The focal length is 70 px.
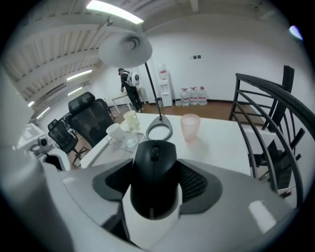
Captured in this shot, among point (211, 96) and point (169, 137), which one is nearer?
point (169, 137)

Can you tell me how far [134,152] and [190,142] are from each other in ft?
0.816

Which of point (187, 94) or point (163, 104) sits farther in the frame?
point (163, 104)

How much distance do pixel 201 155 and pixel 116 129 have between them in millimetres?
392

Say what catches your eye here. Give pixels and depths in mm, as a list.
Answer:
- black computer mouse (153, 178): 83 mm

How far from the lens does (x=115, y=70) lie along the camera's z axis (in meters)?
2.663

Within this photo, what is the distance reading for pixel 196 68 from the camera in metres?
1.683

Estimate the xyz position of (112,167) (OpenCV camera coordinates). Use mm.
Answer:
(-51, 50, 71)

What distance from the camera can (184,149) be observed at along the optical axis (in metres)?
0.284

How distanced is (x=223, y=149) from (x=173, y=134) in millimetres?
231

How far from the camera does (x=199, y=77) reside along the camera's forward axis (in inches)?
71.06

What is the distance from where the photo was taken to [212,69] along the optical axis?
4.972 feet

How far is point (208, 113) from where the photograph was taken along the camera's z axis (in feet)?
5.391

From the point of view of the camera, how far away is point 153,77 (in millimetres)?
2341

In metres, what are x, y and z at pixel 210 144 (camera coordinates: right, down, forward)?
(0.221, 0.084, 0.261)

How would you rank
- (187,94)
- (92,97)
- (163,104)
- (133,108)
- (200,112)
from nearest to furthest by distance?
(92,97) < (200,112) < (187,94) < (163,104) < (133,108)

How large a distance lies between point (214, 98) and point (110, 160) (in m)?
2.772

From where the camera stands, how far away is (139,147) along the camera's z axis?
4.33 inches
